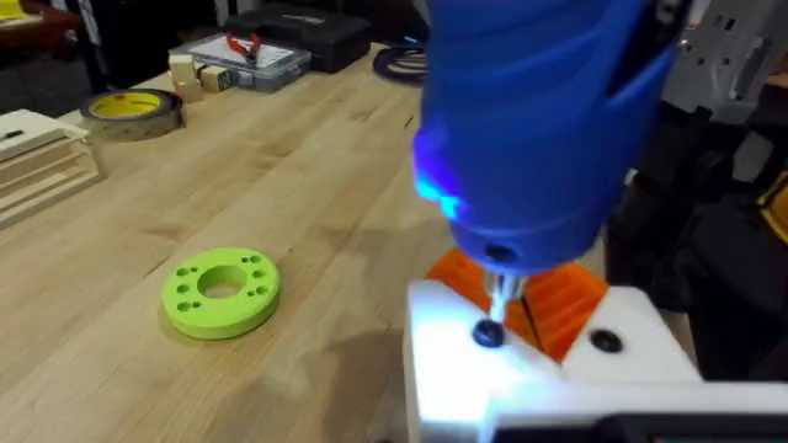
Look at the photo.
**Estimate how far from the lens the tape roll near (127,115) is. Measure in meters. Answer in JSON.**
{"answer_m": 0.582}

**Width across the lime-green disc near (209,318), please. Measure in meters. Answer in JSON.**
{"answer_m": 0.086}

**Judging from the image, how far is the tape roll near (127,115) from the lime-green disc near (209,318), in meters? Answer in JSON.**
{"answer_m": 0.391}

